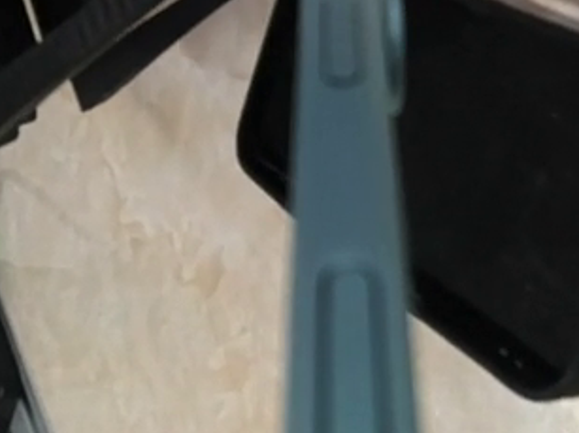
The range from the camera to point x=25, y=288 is 19 inches.
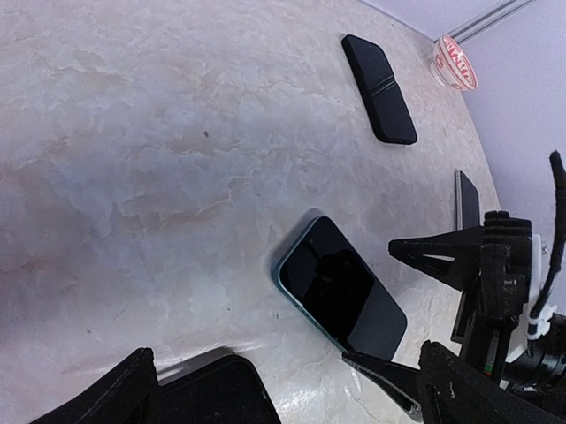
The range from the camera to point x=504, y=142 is 22 inches.
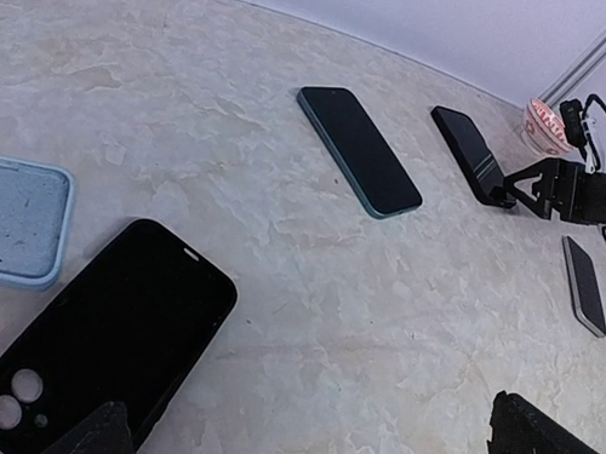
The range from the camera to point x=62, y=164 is 9 inches.
